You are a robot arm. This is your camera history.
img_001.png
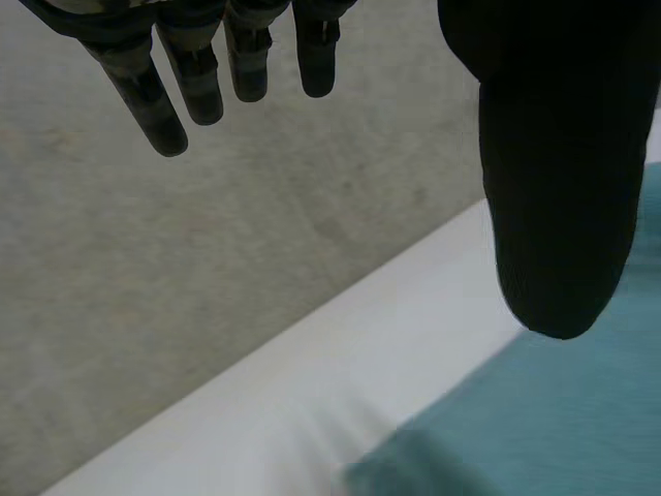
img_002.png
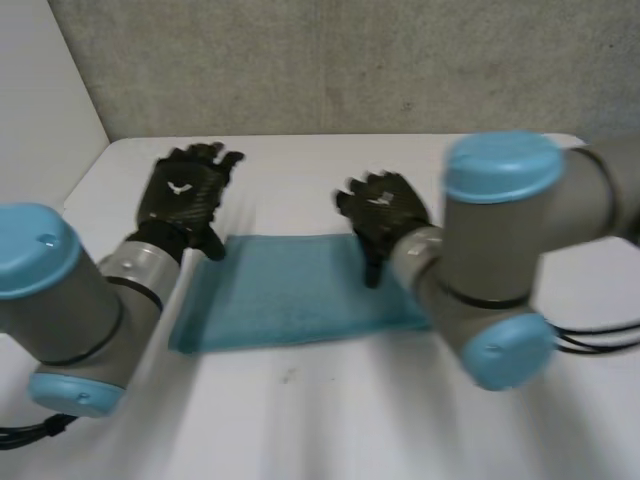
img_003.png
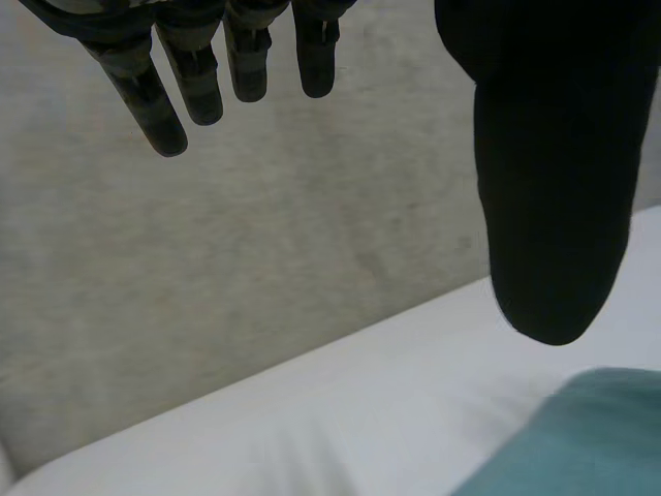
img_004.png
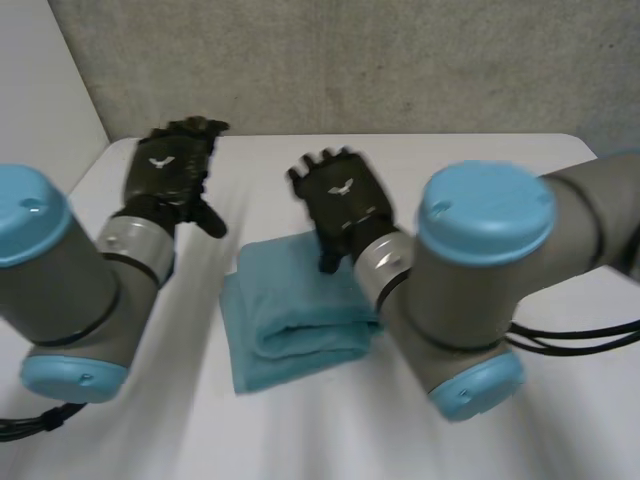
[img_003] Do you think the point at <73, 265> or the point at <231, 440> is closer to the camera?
The point at <231, 440>
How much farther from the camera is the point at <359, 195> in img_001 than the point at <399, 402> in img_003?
10.7 inches
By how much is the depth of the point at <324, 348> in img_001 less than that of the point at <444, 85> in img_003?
7.7 inches
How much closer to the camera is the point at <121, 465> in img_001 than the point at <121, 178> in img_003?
3.6 inches
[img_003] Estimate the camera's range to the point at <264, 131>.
Roughly 25.1 inches
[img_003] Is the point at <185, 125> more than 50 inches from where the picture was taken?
No
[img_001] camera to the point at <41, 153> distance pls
Roughly 21.5 inches
